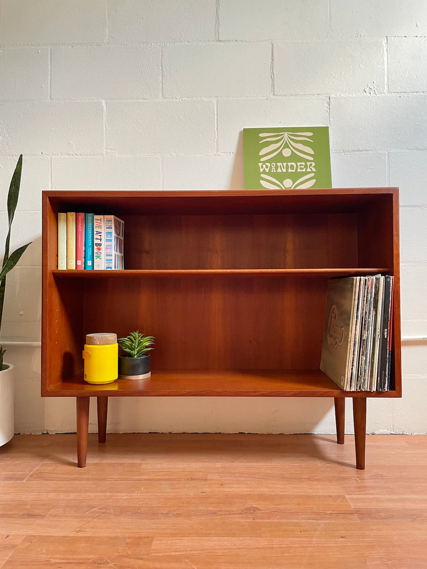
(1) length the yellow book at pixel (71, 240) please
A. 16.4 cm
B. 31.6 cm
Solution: A
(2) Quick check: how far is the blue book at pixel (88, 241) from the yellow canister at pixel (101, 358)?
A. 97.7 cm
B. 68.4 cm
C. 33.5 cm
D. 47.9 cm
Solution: C
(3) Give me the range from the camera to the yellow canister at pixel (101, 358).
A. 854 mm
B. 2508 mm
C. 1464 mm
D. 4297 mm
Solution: C
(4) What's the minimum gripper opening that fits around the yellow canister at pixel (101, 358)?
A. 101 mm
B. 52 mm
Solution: A
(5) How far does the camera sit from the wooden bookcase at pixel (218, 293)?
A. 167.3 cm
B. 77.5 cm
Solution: A
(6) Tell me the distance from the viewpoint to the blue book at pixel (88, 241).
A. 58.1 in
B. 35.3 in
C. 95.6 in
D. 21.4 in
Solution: A
